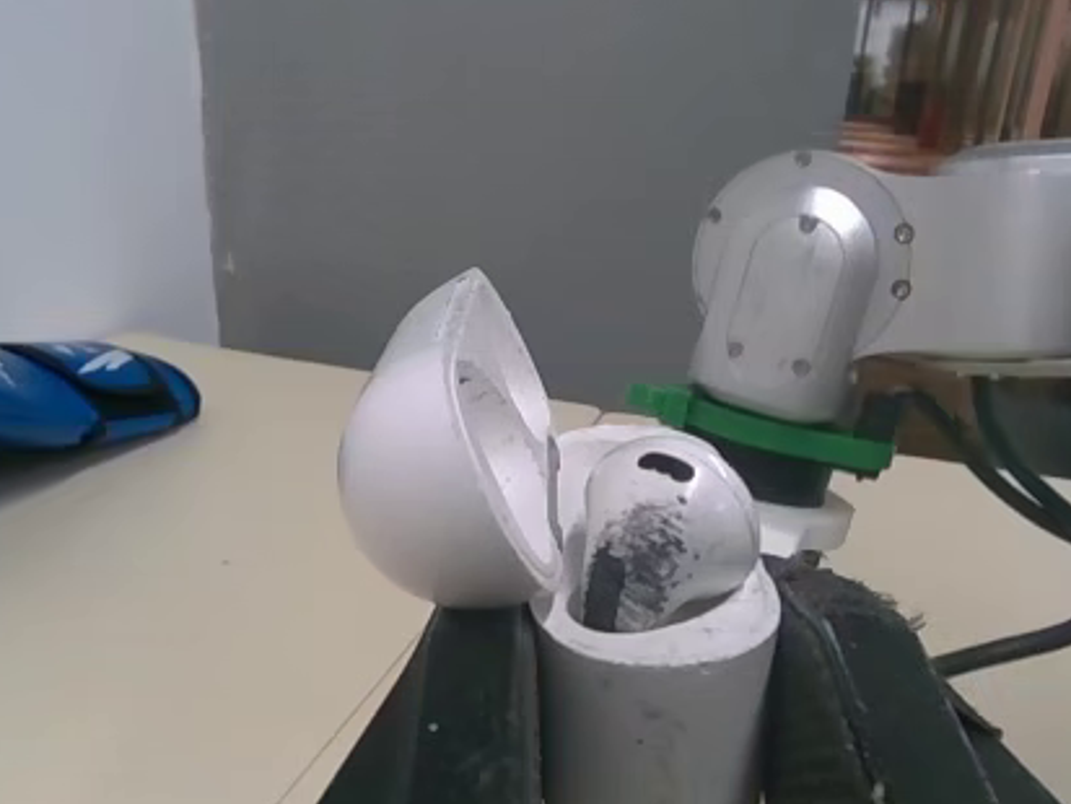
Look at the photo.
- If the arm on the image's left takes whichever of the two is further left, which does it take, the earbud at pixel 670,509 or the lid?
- the lid
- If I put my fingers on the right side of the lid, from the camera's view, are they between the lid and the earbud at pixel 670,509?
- yes
